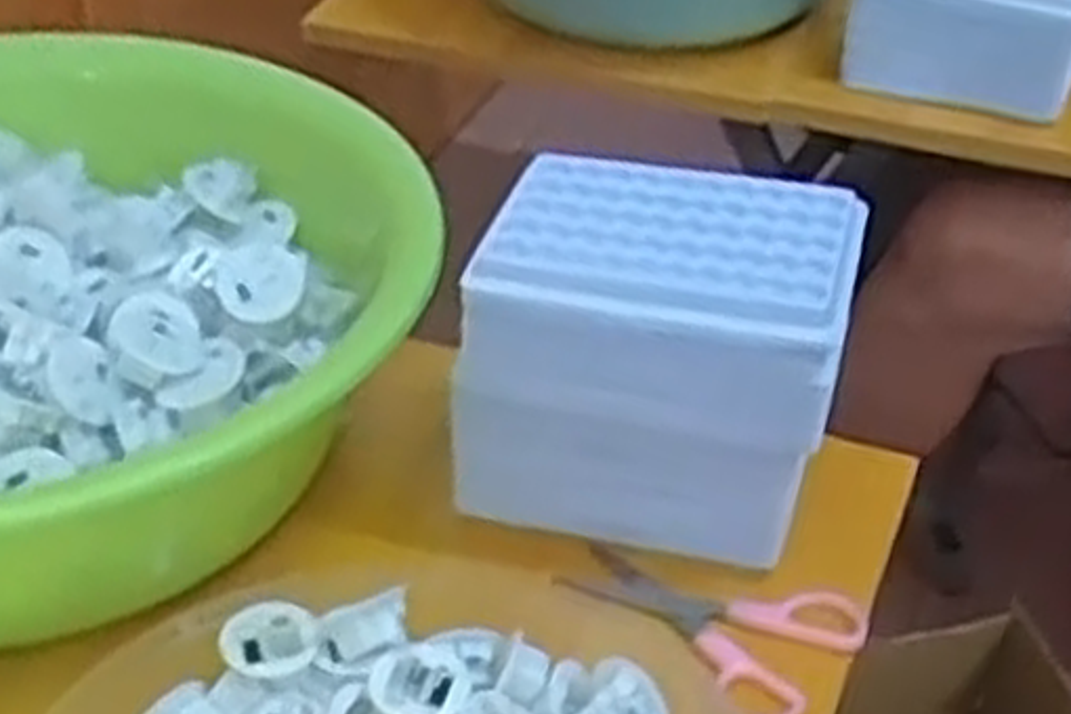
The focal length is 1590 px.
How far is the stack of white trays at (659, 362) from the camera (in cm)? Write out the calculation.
Endpoints: (678, 166), (612, 543)
Physical size: about 14.6 cm
Size in pixels = sqrt((678 - 612)^2 + (543 - 166)^2) = 383 px
Distance = focal length * physical size / size in pixels = 1590 * 14.6 / 383 = 60.6 cm
